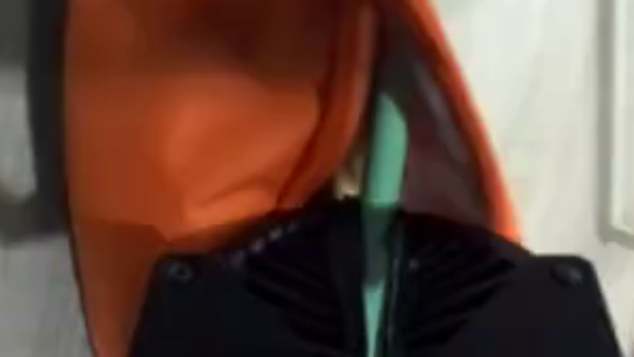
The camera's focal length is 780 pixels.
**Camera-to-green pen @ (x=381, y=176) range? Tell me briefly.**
Roughly 7.2 inches.

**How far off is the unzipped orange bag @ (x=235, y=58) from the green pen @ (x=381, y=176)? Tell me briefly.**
I'd say 1.7 inches.

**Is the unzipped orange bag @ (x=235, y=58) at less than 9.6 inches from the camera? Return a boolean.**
True

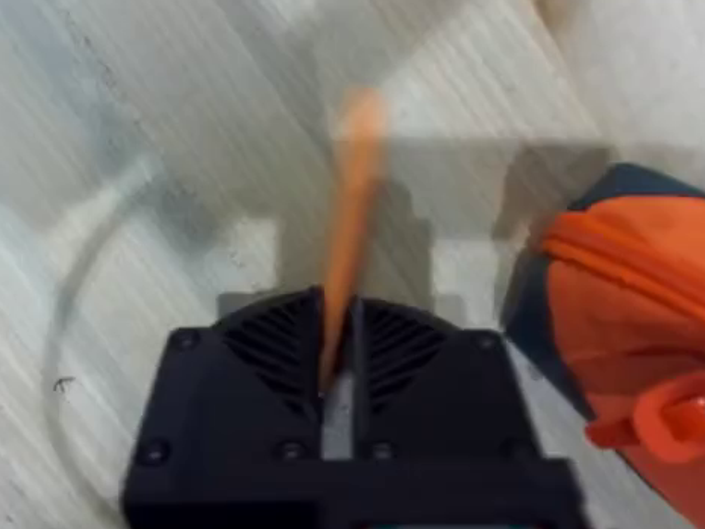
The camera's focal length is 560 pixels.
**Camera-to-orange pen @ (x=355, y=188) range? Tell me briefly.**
Roughly 8.1 inches.

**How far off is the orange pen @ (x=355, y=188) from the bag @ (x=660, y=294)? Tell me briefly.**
I'd say 4.1 inches.

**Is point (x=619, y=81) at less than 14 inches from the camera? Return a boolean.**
True

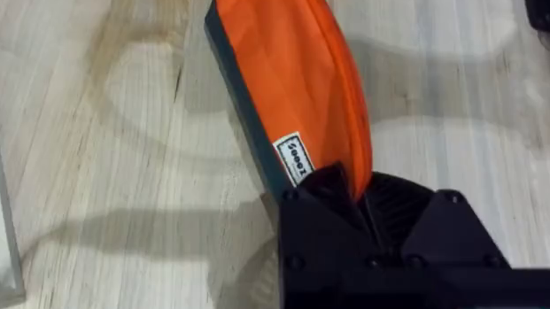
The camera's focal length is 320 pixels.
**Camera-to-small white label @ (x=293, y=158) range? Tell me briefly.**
Roughly 8.2 inches.

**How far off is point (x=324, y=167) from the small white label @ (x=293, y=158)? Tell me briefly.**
I'd say 1.2 inches.

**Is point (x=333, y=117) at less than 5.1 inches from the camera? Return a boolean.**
False

